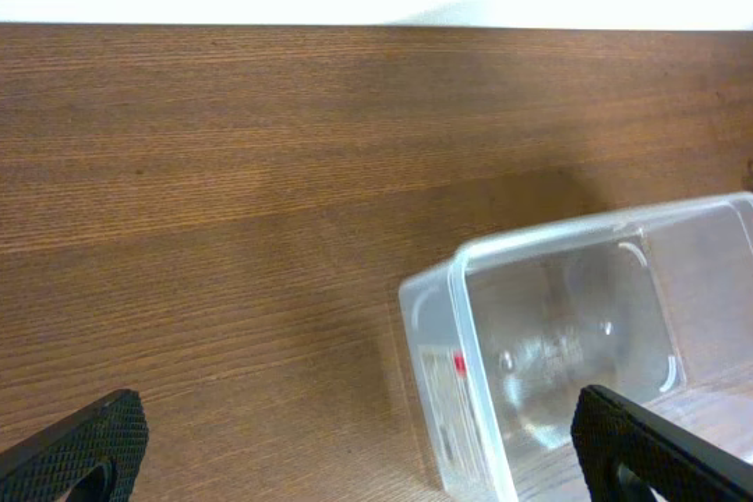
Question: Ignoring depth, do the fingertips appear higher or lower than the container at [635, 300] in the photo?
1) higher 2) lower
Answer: 2) lower

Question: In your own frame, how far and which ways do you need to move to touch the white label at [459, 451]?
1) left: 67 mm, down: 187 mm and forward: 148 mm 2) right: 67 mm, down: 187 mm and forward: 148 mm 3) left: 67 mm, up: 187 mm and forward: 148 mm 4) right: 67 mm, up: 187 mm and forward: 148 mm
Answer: 2) right: 67 mm, down: 187 mm and forward: 148 mm

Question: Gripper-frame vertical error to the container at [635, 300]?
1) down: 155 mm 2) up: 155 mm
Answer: 1) down: 155 mm

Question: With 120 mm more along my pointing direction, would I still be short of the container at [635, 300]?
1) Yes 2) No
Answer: 1) Yes

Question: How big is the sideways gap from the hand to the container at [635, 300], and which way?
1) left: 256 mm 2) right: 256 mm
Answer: 2) right: 256 mm

